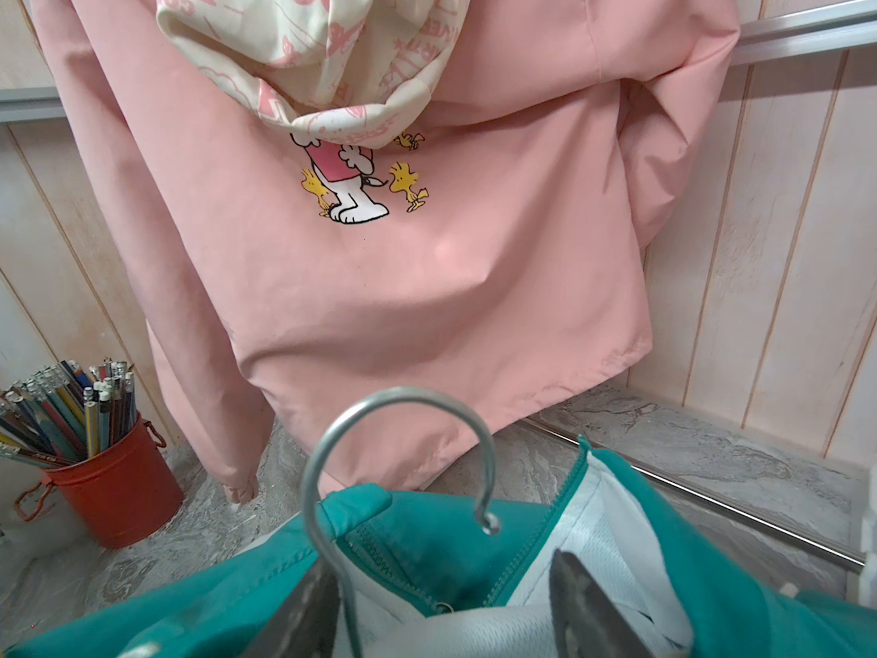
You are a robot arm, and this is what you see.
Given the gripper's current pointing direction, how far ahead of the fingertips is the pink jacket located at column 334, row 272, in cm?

20.2 centimeters

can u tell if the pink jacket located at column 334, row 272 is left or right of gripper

Left

